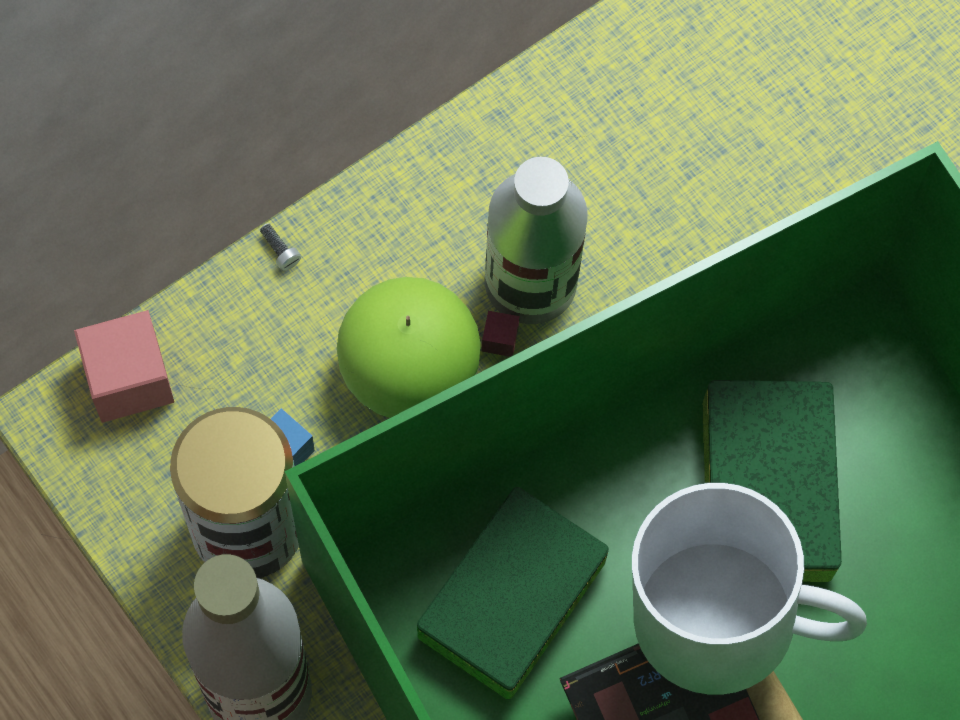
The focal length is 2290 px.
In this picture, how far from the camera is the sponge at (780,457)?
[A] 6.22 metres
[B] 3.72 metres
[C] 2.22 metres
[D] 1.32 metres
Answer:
[D]
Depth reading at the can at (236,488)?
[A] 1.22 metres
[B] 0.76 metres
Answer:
[A]
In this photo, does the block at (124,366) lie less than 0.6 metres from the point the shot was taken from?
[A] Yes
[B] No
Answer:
[B]
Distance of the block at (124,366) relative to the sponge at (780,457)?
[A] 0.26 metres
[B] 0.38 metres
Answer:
[B]
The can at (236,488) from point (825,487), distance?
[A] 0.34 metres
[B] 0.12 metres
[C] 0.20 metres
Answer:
[A]
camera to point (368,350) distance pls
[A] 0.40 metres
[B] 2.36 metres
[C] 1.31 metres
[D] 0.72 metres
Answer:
[C]
